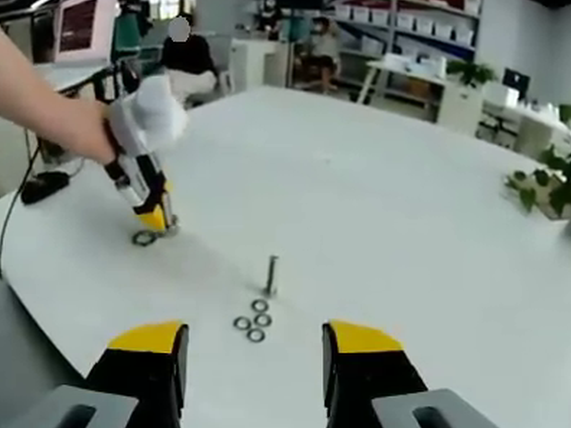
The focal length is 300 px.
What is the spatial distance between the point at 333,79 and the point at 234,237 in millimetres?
4706

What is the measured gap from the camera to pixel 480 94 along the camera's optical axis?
2.26 meters

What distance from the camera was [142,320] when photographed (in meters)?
0.29

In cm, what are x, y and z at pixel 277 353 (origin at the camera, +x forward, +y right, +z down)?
(28.4, -0.4, 14.0)

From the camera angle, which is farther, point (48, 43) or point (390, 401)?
point (48, 43)

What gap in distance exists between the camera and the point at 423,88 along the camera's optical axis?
13.674 feet

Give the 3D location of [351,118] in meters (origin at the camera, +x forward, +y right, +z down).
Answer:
(0.947, 0.220, -0.304)

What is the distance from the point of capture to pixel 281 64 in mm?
3812

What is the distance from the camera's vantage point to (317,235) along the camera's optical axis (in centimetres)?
44.6

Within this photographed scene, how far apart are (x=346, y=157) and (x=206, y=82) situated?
2171 mm

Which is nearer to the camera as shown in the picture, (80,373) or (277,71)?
(80,373)

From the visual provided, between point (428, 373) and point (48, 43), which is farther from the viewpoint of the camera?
point (48, 43)

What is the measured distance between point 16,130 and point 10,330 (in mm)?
1864

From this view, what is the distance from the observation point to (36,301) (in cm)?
26.8

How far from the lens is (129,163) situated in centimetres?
30.9

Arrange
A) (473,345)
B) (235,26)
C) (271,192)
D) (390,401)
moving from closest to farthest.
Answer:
(390,401) → (473,345) → (271,192) → (235,26)

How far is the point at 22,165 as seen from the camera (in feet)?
4.66

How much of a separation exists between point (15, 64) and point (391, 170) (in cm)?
68.4

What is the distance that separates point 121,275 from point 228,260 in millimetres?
139

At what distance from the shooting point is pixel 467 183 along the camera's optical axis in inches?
25.57

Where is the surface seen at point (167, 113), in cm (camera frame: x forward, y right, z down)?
(27.6, -11.6, -10.1)

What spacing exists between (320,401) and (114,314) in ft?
0.77

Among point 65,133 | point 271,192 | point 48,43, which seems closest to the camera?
point 65,133
